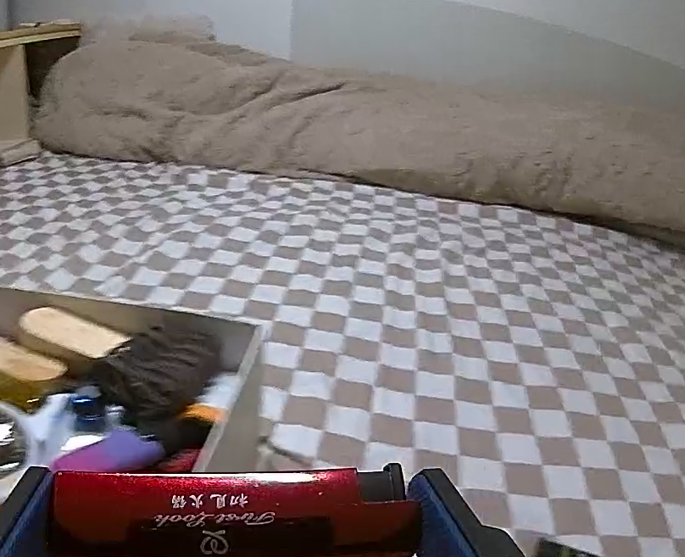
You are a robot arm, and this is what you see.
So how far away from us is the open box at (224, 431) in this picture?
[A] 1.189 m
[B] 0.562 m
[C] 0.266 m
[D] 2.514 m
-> C
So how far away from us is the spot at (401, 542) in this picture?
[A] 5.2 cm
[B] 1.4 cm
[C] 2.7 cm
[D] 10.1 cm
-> D
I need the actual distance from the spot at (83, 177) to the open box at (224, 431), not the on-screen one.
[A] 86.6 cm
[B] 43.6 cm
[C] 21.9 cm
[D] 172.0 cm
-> A
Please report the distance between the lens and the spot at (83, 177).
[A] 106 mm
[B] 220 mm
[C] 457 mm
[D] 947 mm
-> D
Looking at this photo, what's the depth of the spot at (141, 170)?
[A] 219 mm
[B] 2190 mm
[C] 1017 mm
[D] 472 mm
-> C
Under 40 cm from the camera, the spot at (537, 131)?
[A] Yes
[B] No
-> B
